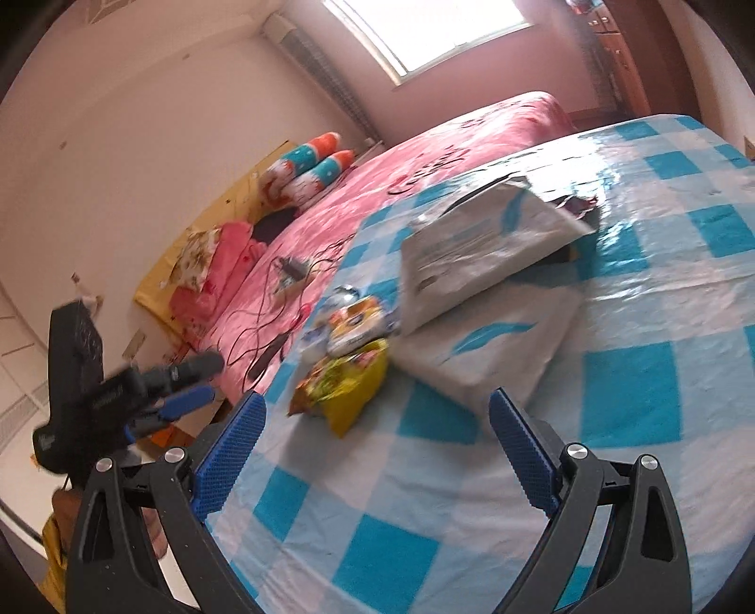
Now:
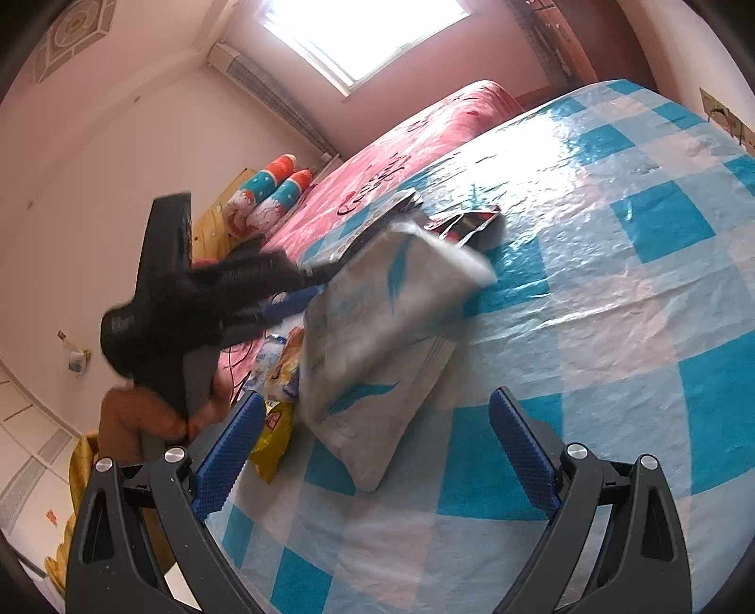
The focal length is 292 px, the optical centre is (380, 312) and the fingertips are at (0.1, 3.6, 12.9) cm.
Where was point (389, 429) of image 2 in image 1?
[527, 368]
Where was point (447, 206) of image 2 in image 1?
[543, 190]
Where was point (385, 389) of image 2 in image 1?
[524, 328]
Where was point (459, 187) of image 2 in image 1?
[550, 177]
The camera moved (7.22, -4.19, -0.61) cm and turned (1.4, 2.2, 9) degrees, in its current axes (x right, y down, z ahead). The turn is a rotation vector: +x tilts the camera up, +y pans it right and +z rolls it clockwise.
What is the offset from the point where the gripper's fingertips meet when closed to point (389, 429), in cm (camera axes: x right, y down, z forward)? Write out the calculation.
In image 1: (527, 368)
Lens distortion: too large to triangulate
Depth by eye ≈ 14.6 cm
Right of the camera ≈ 0.5 cm
Down from the camera ≈ 6.2 cm
From the fingertips = (right, down, depth) - fingertips = (0.5, 6.2, 14.6) - (0.1, 3.6, 12.9) = (0.4, 2.6, 1.7) cm
Would closing now pinch that exact spot? no
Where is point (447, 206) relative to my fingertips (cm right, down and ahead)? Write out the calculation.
In image 1: (543, 190)
Lens distortion: too large to triangulate
Depth by eye ≈ 27.2 cm
Right of the camera ≈ 6.7 cm
Down from the camera ≈ -10.6 cm
From the fingertips = (right, down, depth) - fingertips = (6.7, -10.6, 27.2) - (0.1, 3.6, 12.9) = (6.6, -14.2, 14.3) cm
Would closing now pinch that exact spot? no
